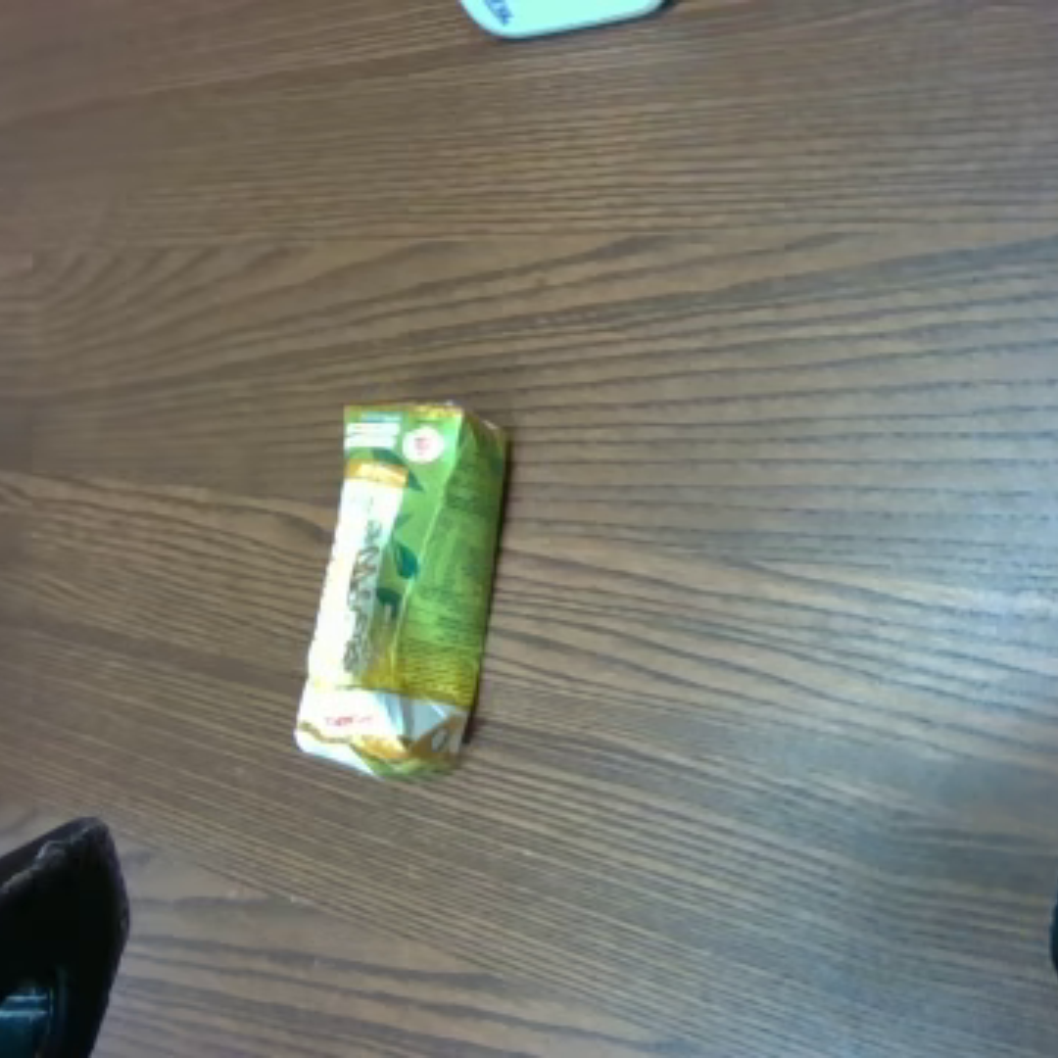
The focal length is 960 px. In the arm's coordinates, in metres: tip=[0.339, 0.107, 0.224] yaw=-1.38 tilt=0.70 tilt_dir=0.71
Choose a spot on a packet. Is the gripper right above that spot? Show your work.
Packet: at (398, 645)
Spot straight below the gripper: (873, 744)
Offset right in the image ≈ -0.159 m
Offset up in the image ≈ 0.033 m
Image right, in the arm's axes = (cos(yaw), sin(yaw)) = (cos(-1.38), sin(-1.38)) = (0.190, -0.982)
Image up, in the arm's axes = (-sin(yaw), cos(yaw)) = (0.982, 0.190)
Move = offset right × image right + offset up × image up = -0.159 × (0.190, -0.982) + 0.033 × (0.982, 0.190) = (0.002, 0.162) m
Goal = tip + move = (0.339, 0.107) + (0.002, 0.162) = (0.341, 0.269) m
Distance to move = √(0.002² + 0.162²) = 0.162 m
Lined up (within 0.02 m)? 0.162 ≥ 0.02, so no
